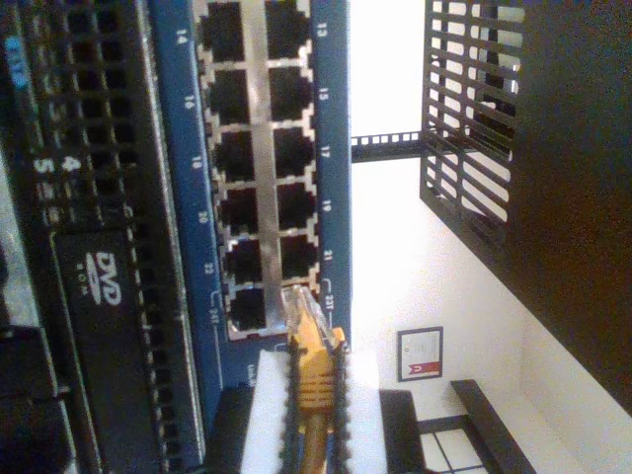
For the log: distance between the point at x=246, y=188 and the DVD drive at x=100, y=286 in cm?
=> 4.0 cm
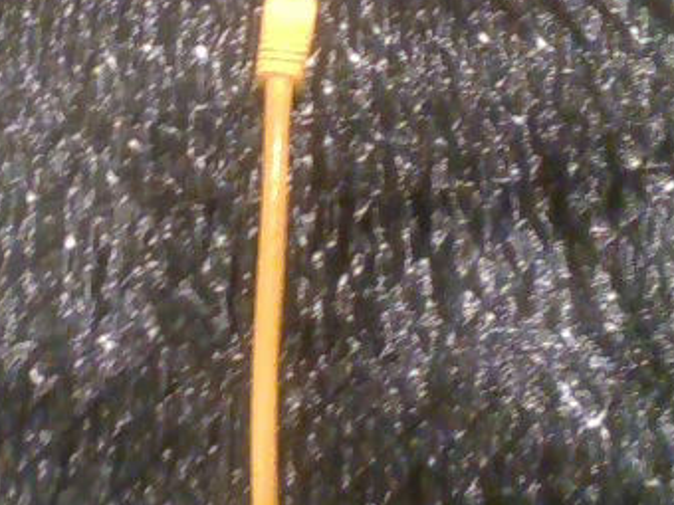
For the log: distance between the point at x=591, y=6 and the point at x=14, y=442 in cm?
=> 17.4 cm
